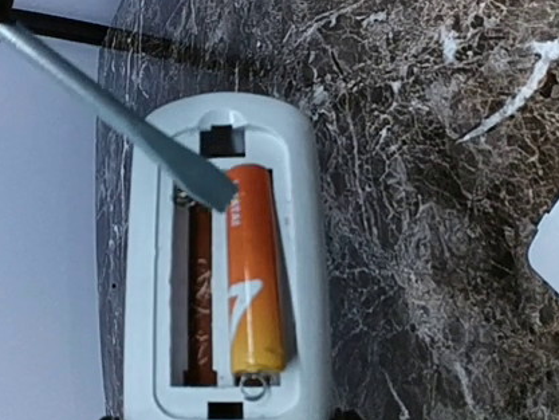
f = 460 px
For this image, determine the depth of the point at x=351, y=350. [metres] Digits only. 0.198
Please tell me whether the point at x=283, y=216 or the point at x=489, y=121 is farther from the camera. point at x=489, y=121
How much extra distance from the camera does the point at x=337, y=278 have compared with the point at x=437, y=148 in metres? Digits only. 0.040
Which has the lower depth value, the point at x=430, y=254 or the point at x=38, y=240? point at x=430, y=254
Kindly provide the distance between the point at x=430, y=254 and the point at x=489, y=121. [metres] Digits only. 0.054
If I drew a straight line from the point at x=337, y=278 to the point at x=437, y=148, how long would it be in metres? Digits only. 0.076
